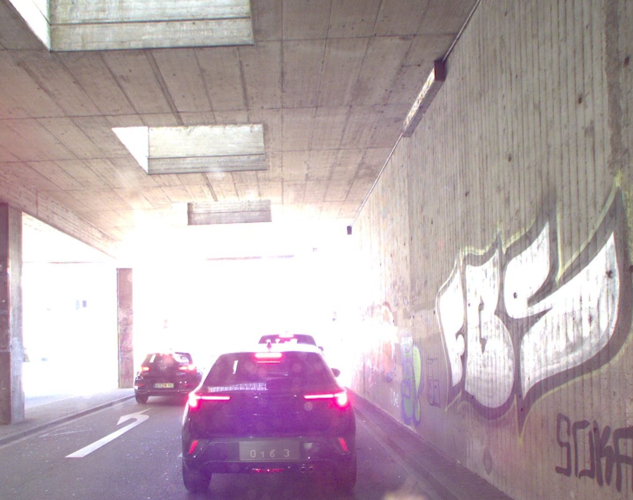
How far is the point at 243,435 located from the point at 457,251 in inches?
128

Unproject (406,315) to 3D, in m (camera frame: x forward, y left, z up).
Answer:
(7.76, -1.46, -1.11)

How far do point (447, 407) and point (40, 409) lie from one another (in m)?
8.87

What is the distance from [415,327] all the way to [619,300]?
4.36 metres

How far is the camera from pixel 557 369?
11.5 ft

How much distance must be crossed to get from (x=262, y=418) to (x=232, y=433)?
0.33 meters

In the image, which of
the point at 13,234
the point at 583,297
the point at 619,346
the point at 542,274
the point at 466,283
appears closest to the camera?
the point at 619,346

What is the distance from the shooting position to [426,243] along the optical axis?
22.5ft

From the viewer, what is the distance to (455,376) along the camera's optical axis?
549 centimetres

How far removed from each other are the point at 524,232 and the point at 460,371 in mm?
1923

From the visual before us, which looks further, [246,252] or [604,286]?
[246,252]

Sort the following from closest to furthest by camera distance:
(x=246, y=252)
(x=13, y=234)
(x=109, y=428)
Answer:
(x=109, y=428)
(x=13, y=234)
(x=246, y=252)

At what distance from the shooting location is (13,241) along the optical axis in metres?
8.59

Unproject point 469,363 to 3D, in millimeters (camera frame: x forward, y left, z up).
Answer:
(5142, -1686, -1265)

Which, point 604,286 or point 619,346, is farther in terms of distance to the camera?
point 604,286

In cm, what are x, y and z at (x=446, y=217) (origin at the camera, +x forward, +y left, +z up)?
(607, -159, 35)

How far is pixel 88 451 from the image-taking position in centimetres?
610

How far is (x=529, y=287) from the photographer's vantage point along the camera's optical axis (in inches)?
157

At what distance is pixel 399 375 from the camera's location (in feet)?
26.4

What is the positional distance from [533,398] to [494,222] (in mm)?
1724

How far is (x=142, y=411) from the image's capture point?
9984mm

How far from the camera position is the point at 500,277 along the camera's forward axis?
14.8ft

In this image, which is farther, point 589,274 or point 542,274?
point 542,274
